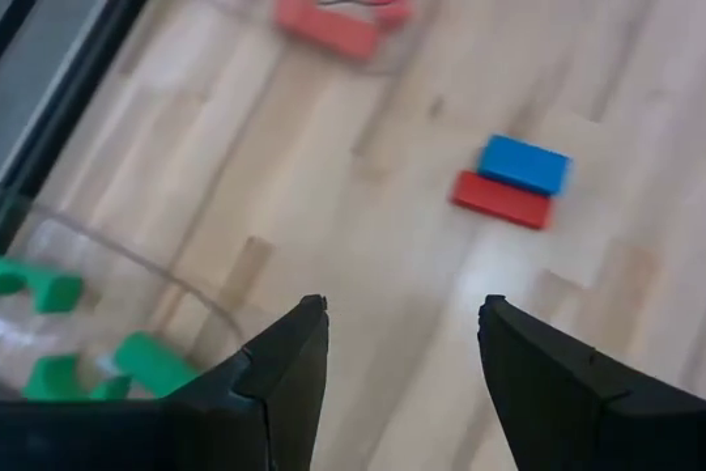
If the green block at pixel (148, 360) is to end up where the red block at pixel (483, 195) is now, must it go left or right in the camera view? Answer: right
False or true: from the camera, it is false that the green block at pixel (148, 360) is right of the blue block at pixel (517, 164)? Answer: true
From the camera's own point of view, is the blue block at pixel (517, 164) toward its left or right? Answer: right
